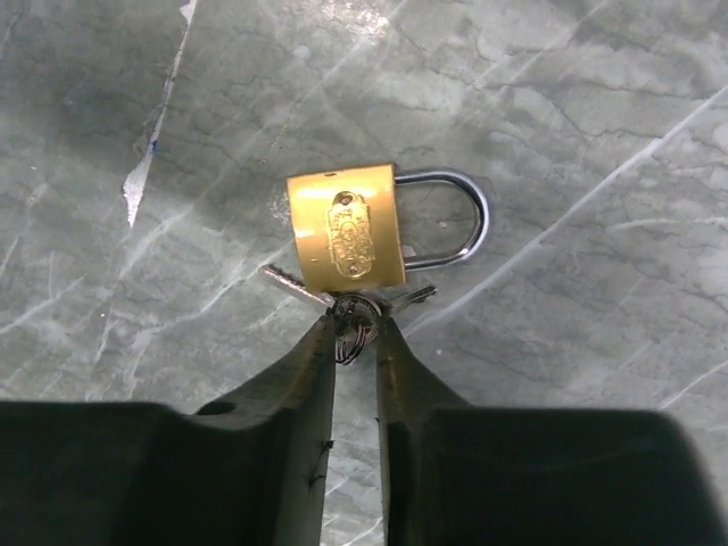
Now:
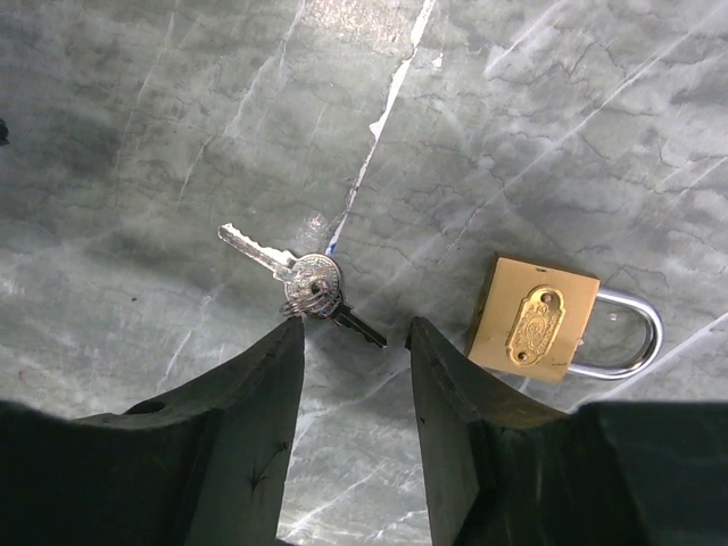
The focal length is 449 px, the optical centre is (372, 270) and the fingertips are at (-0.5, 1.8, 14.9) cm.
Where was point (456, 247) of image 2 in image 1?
[278, 146]
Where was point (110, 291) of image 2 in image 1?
out of view
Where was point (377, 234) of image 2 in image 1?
[197, 131]
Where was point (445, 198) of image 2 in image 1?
[263, 91]
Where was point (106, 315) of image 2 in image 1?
out of view
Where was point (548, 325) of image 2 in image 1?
[361, 228]
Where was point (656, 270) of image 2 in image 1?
[483, 175]
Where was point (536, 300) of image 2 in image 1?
[338, 206]
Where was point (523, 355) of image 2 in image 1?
[353, 267]
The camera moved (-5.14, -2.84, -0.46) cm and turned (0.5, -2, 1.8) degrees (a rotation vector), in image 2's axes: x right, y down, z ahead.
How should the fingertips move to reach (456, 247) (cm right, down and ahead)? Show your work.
Same point in image 1: (278, 146)
Lens distortion: small
Corrected for the turn = (278, 146) rotated by (-0.5, 2, -1.8) degrees = (291, 154)
Shift in x = 291 - 456 = -165 px
Pixels from centre = 291 - 372 = -81 px
Depth = (focal length × move right - pixels from centre × move ahead) / shift = (449 × (-5.14) - (-81) × (-0.46)) / (-165) = (-2307.86 - 37.26) / (-165) = -2345.12 / (-165) = 14.2 cm
Right of the camera = (x - centre x) × depth / focal length = (456 - 372) × 14.2 / 449 = 2.7 cm
Down from the camera = (y - centre y) × depth / focal length = (247 - 270) × 14.2 / 449 = -0.7 cm
Offset = (right, down, depth) - fingertips = (2.7, -0.7, 14.2) - (-0.5, 1.8, 14.9) = (3.2, -2.5, -0.7) cm
Between the fingers? no
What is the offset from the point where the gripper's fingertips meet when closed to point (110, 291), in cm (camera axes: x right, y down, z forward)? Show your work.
Same point in image 1: out of view, so can't triangulate
Depth by eye ≈ 16.0 cm
Right of the camera = (x - centre x) × depth / focal length = (110 - 372) × 16.0 / 449 = -9.3 cm
Down from the camera = (y - centre y) × depth / focal length = (291 - 270) × 16.0 / 449 = 0.7 cm
Offset = (right, down, depth) - fingertips = (-9.3, 0.7, 16.0) - (-0.5, 1.8, 14.9) = (-8.8, -1.1, 1.1) cm
Between the fingers? no
